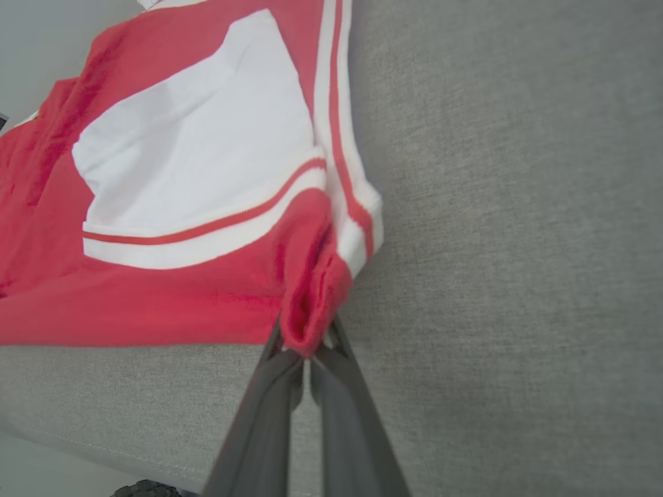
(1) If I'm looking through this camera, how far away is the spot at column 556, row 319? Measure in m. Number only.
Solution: 0.093
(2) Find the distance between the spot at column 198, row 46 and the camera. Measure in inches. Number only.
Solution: 7.5
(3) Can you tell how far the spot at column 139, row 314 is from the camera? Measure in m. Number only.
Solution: 0.164
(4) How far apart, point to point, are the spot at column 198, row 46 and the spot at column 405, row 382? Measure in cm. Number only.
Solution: 20.2
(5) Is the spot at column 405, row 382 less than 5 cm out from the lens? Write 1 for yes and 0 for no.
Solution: 0
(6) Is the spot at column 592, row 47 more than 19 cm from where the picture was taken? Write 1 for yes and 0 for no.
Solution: 0
